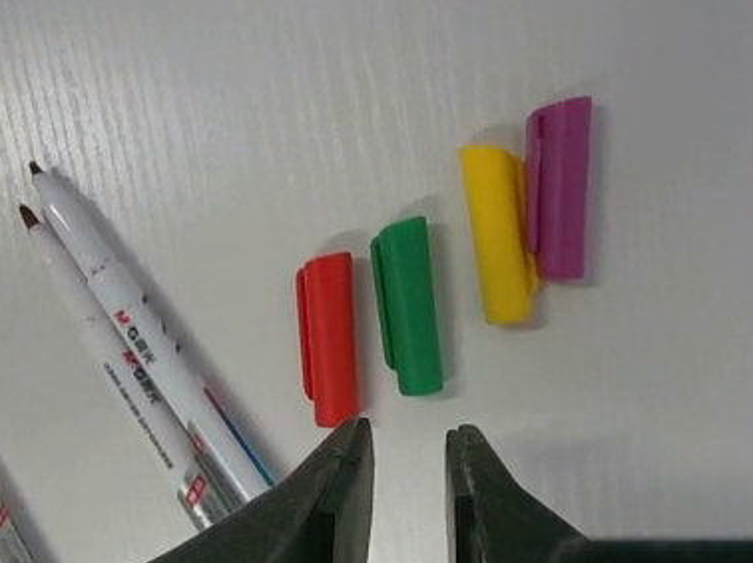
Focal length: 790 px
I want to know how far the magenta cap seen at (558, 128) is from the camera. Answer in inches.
7.0 in.

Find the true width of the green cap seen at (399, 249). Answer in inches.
0.5 in.

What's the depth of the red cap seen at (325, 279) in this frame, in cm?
18.4 cm.

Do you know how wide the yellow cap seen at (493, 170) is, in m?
0.012 m.

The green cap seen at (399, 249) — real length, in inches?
1.6 in.

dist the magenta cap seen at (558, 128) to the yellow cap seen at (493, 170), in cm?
1.7 cm.

